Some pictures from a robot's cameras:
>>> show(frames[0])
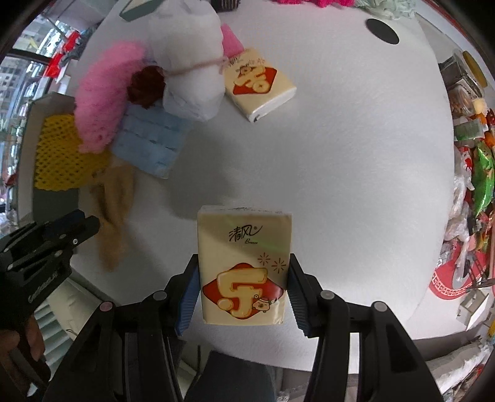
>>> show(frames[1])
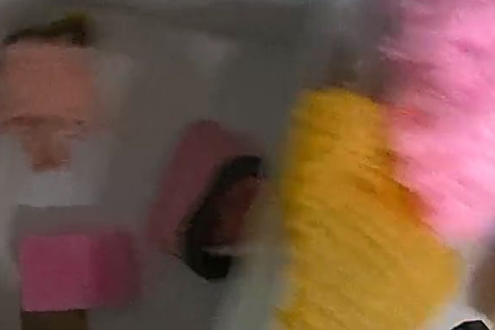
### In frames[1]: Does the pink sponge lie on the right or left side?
right

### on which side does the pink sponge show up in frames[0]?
left

